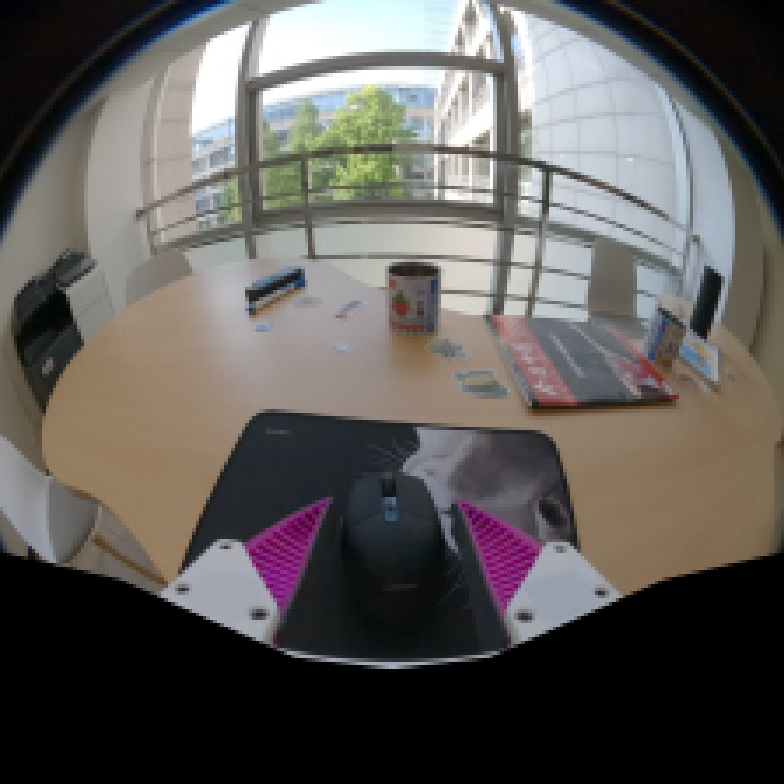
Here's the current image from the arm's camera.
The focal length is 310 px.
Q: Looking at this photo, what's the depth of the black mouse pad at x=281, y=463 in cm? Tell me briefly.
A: Approximately 24.7 cm.
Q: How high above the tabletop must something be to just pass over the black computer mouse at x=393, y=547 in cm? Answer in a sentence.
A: Its top is 4.4 cm up.
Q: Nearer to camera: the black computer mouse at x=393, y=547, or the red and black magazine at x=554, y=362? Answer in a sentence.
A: The closer one is the black computer mouse.
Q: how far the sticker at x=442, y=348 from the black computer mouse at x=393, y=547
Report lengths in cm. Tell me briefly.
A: Somewhere around 28.0 cm.
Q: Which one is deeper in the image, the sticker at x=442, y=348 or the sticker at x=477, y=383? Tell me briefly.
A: Farther: the sticker at x=442, y=348
